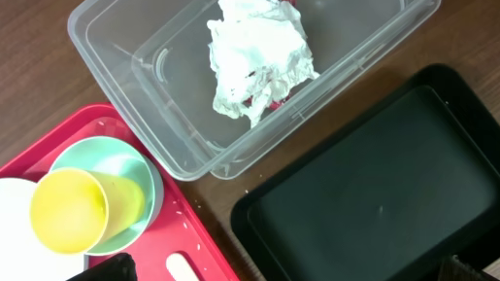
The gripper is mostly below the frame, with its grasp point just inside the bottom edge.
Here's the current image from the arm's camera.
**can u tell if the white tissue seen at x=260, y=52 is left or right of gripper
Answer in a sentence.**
The white tissue seen at x=260, y=52 lies to the gripper's left.

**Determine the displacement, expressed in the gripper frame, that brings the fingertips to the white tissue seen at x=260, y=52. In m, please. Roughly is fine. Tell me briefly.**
You'd move 0.03 meters left, 0.03 meters up and 0.26 meters forward.

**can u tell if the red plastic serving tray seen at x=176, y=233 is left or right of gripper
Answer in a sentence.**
The red plastic serving tray seen at x=176, y=233 lies to the gripper's left.

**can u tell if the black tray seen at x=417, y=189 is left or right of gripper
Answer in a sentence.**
The black tray seen at x=417, y=189 lies to the gripper's right.

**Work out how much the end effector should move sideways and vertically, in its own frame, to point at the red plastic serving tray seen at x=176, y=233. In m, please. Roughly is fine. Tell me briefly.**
Shift 0.13 meters left and 0.16 meters down.

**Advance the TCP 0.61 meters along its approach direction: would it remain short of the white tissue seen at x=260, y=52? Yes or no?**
No

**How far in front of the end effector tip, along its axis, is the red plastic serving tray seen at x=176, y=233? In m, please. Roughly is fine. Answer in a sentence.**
Along the tool axis, the red plastic serving tray seen at x=176, y=233 sits beyond the tool tip by 0.21 meters.

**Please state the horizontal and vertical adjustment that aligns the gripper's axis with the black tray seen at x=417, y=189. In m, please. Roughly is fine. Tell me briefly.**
Move the gripper 0.14 meters right and 0.10 meters down.

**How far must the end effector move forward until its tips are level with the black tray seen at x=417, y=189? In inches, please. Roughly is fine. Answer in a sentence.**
The gripper's remaining advance to be level with the black tray seen at x=417, y=189 is 9 inches.

